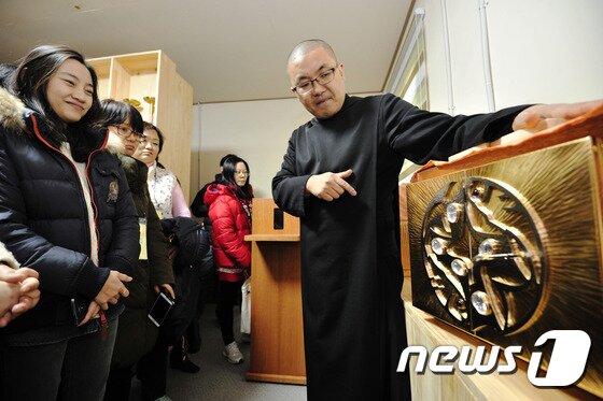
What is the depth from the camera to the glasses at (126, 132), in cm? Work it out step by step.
Edges: (111, 127), (142, 135)
Real size across the view ~ 14.8 cm
Size in pixels = sqrt((142 - 111)**2 + (135 - 127)**2) = 32 px
Focal length ~ 270 px
Distance from the camera = focal length * real size / size in pixels = 270 * 14.8 / 32 = 124.9 cm
